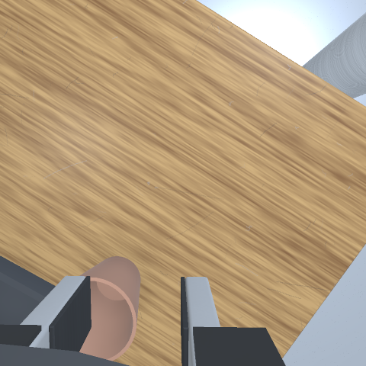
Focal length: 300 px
I want to know how far the spot at pixel (x=121, y=111) is from the camera.
A) 6.0 inches B) 12.4 inches
Answer: B) 12.4 inches
What's the as-the-crow-flies distance from the cup at (x=112, y=307) to the spot at pixel (x=52, y=219)?
A) 2.8 inches B) 4.5 inches C) 7.4 inches
Answer: B) 4.5 inches
Report the point-to-point distance between the spot at pixel (x=348, y=112) and the spot at pixel (x=121, y=111).
A) 9.2 inches B) 4.4 inches C) 1.0 inches D) 2.1 inches
Answer: A) 9.2 inches
Compute the depth of the cup at (x=112, y=307) in camera coordinates.
A) 12.2 inches B) 8.2 inches
Answer: A) 12.2 inches
Is it the spot at pixel (x=312, y=0) or the spot at pixel (x=107, y=15) that's closer to the camera?
A) the spot at pixel (x=107, y=15) B) the spot at pixel (x=312, y=0)
Answer: A) the spot at pixel (x=107, y=15)
Estimate the distance from the camera to the spot at pixel (x=348, y=112).
A) 12.2 inches B) 8.2 inches C) 5.5 inches
Answer: A) 12.2 inches
Need depth of the spot at pixel (x=52, y=219) from the camera.
A) 54.9 inches B) 12.7 inches C) 26.4 inches
Answer: B) 12.7 inches
what is distance between the spot at pixel (x=215, y=188) and the spot at pixel (x=107, y=15)
A) 4.7 inches B) 15.0 inches C) 8.4 inches
Answer: C) 8.4 inches
